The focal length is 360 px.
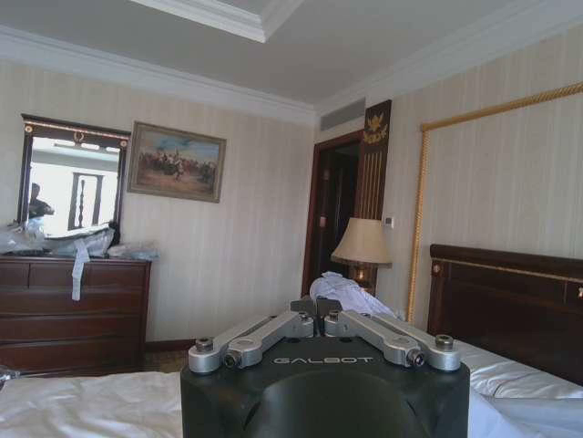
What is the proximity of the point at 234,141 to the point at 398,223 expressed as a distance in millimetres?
1789

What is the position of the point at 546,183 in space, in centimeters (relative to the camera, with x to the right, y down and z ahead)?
(123.2, -19.4, 173.6)

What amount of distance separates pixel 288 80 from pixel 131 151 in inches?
59.52

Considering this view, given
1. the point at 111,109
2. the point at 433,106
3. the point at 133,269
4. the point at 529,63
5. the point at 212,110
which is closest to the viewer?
the point at 529,63

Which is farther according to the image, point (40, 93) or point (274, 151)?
point (274, 151)

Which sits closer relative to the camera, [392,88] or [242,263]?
[392,88]

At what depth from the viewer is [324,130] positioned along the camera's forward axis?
12.155 feet

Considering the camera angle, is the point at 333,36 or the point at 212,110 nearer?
the point at 333,36

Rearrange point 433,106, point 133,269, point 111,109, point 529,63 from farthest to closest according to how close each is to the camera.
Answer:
point 111,109 > point 133,269 > point 433,106 > point 529,63

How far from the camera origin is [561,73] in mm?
1716

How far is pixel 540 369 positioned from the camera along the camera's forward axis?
5.464 ft

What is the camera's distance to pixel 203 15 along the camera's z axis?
2.353 metres

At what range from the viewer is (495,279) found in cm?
187.5

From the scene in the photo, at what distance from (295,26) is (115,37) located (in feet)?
4.598

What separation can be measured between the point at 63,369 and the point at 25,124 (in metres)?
1.837

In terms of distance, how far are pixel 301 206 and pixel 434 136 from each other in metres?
1.752

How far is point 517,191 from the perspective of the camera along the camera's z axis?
6.088 ft

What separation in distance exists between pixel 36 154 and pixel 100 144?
1.489 feet

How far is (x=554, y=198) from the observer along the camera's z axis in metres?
1.698

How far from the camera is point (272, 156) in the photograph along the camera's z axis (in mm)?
3688

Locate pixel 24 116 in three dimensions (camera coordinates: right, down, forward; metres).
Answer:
(-2.039, -0.811, 2.689)

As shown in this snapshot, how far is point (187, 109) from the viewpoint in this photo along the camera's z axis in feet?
10.786

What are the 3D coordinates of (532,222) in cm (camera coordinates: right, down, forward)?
(119.3, -0.7, 177.8)
